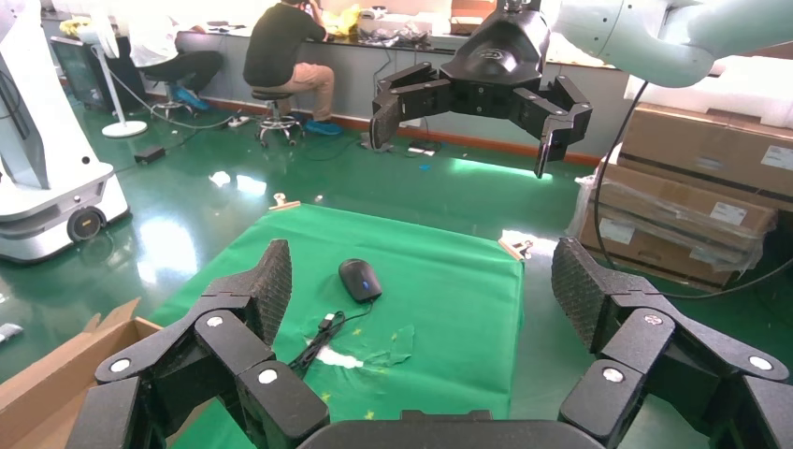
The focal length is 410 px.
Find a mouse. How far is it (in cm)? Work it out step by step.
Pixel: (359, 278)
Edge pixels: (345, 288), (374, 273)
Apparent size = √((374 - 345)² + (288 - 273)²) = 33 px
Actual size ≈ 5.9 cm
Depth = focal length · actual size / apparent size = 410 · 5.9 / 33 = 73.3 cm
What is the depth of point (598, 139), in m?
2.79
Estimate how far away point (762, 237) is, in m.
1.59
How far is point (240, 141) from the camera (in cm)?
324.9
